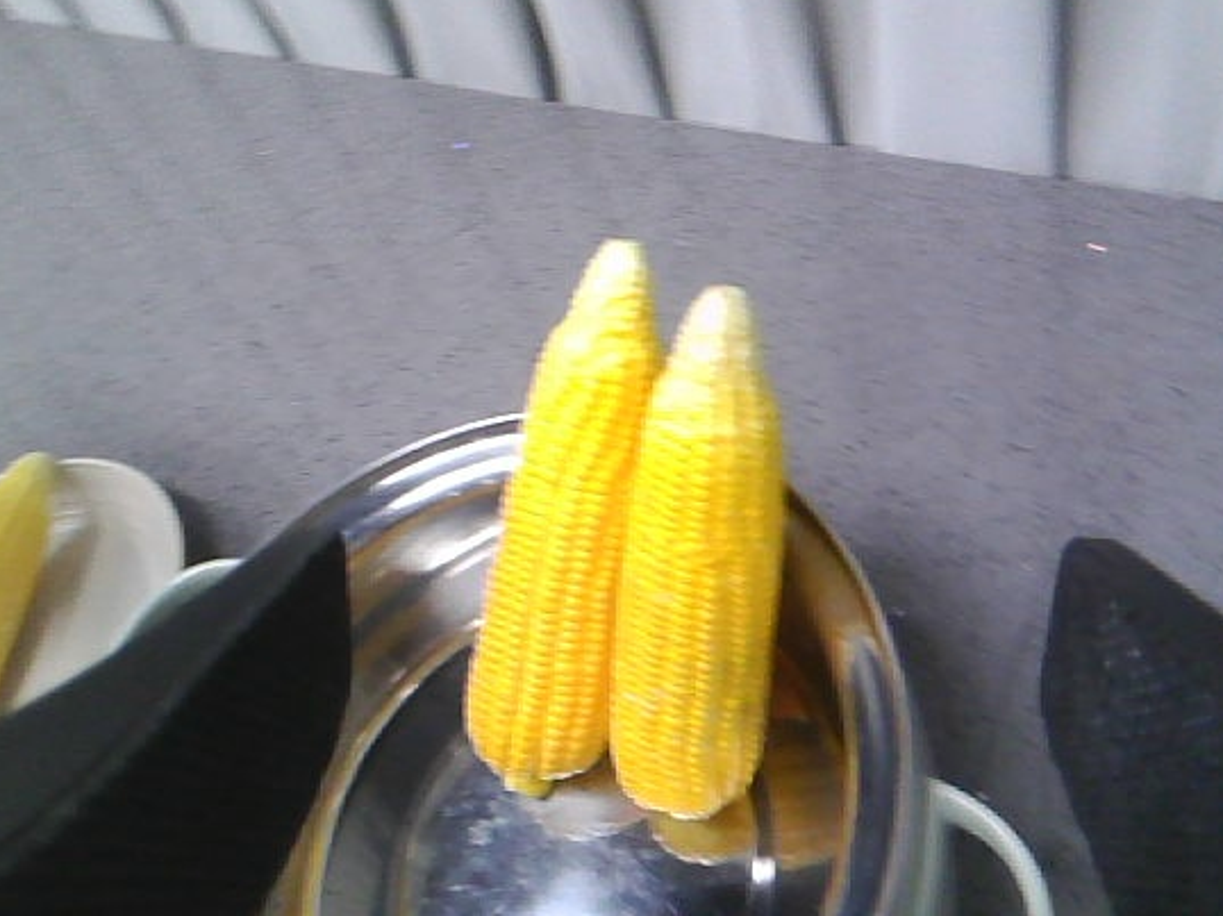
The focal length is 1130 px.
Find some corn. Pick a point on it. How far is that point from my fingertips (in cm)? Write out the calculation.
Where the fingertips would meet: pixel (708, 618), depth ≈ 12.0 cm
Corn: pixel (705, 508), depth ≈ 30.7 cm
Forward = object depth − fingertip depth = 30.7 − 12.0 = 18.7 cm
Right of the fingertips ≈ -0.1 cm
Down from the fingertips ≈ 1.6 cm
Straight-line distance = √(forward² + right² + down²) = √(18.7² + (-0.1)² + 1.6²) = 18.8 cm
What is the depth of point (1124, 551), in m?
0.115
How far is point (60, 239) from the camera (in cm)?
77.9
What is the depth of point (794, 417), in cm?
54.2
